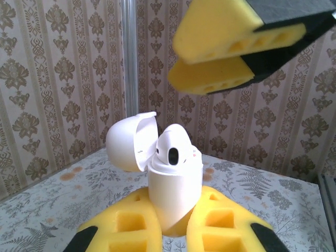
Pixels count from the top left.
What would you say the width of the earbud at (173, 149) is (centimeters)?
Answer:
1.4 centimeters
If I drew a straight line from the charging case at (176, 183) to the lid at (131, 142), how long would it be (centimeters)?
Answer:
2.1 centimeters
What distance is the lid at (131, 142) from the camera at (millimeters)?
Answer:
70 millimeters
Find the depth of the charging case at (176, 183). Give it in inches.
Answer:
2.7 inches
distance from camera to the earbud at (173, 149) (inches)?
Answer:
2.8 inches
